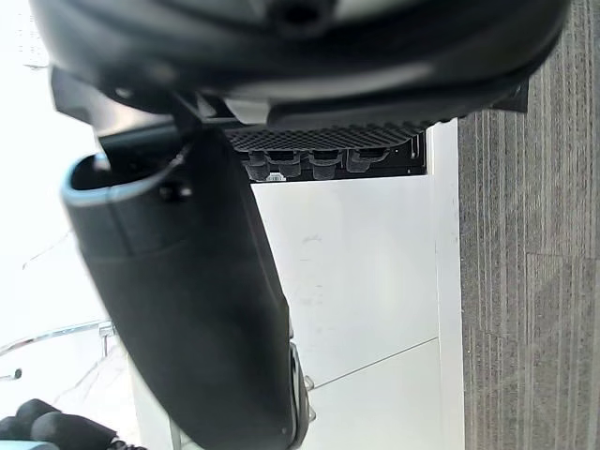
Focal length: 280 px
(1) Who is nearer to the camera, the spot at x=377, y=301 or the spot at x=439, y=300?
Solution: spot at x=377, y=301
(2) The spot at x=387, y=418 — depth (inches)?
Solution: 25.7
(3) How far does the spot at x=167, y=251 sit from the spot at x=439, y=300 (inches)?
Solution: 31.3
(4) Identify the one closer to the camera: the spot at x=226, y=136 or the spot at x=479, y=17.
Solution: spot at x=479, y=17
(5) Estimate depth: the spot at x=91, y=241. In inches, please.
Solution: 1.9
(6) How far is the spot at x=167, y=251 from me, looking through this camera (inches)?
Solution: 2.0
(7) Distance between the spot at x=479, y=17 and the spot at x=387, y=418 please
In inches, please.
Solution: 30.9
